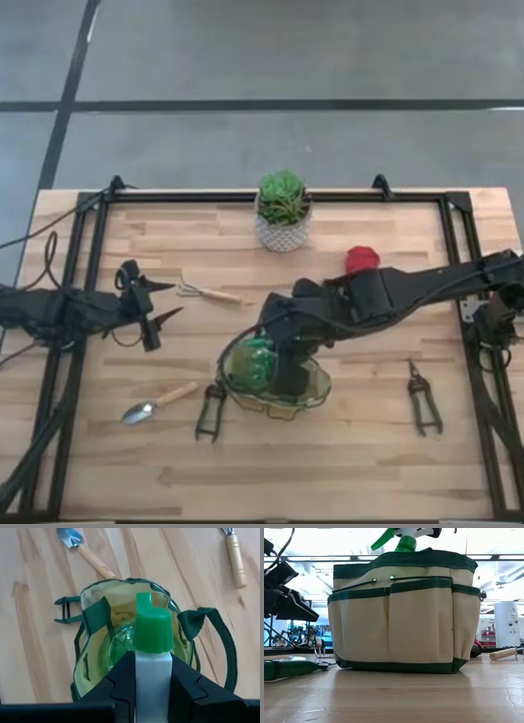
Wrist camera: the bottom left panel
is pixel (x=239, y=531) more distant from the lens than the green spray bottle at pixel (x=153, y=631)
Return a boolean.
true
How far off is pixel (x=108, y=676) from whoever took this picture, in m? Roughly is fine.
Roughly 0.08 m from the viewpoint.
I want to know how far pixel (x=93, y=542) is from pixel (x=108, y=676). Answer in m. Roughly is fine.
Somewhere around 0.36 m.
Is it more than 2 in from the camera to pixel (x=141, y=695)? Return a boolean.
true
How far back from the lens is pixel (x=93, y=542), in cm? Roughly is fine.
39 cm or so.
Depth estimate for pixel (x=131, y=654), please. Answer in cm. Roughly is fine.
I'd estimate 10 cm.
